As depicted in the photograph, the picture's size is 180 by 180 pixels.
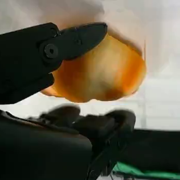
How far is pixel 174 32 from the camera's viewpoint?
144 millimetres

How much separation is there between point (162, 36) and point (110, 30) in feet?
0.129

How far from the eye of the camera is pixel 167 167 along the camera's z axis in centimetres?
72.2

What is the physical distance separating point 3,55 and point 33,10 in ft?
0.278

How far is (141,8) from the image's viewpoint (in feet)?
0.417

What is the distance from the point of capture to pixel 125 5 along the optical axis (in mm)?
127

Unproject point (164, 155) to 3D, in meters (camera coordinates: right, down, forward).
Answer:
(0.273, 0.242, 0.722)

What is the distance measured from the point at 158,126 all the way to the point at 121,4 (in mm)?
364

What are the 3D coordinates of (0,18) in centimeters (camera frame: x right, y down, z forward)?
(-7.1, -5.7, 15.9)

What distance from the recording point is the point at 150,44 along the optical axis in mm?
161

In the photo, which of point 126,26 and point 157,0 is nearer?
point 157,0

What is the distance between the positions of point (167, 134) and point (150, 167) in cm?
14.5

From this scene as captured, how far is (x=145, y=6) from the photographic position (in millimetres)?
125

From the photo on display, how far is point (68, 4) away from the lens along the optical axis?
0.440 feet

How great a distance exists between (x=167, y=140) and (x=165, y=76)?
0.581 m

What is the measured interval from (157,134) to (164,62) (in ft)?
2.010

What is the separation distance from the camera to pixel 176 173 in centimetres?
71.1

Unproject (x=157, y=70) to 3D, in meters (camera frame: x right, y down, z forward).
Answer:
(0.069, -0.020, 0.202)

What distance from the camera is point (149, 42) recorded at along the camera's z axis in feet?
0.521
